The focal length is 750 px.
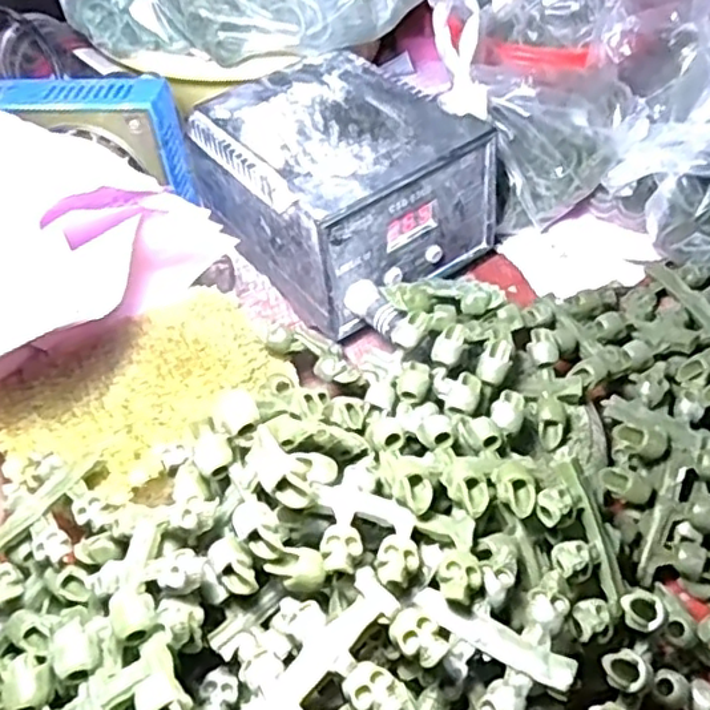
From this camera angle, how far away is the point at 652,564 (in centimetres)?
31.4

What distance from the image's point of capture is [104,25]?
45.5 cm

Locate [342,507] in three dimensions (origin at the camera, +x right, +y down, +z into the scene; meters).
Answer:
(-0.004, 0.052, 0.257)

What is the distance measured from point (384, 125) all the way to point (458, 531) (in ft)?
0.742

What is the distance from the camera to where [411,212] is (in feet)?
1.260

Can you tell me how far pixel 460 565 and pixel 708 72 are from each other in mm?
300

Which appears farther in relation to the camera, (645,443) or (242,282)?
(242,282)

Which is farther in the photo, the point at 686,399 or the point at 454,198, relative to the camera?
the point at 454,198

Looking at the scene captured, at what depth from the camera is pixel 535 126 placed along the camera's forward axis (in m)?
0.411

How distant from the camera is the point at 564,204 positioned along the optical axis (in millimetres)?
440

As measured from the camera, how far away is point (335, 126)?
39.2cm

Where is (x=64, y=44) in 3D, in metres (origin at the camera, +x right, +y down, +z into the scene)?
(-0.197, -0.211, 0.507)

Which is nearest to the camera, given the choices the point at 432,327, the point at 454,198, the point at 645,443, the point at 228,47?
the point at 645,443

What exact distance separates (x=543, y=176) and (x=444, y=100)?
2.92 inches

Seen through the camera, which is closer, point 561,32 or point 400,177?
point 400,177

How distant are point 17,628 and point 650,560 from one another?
0.838 ft

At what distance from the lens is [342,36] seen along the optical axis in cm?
43.9

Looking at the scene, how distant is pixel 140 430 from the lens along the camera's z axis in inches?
13.39

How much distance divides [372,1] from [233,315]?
20.4 centimetres

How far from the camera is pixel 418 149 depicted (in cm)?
37.2

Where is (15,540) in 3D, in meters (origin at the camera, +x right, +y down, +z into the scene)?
(-0.141, 0.077, 0.310)

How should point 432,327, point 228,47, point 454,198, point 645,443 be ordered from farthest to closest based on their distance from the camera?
point 228,47 > point 454,198 > point 432,327 > point 645,443
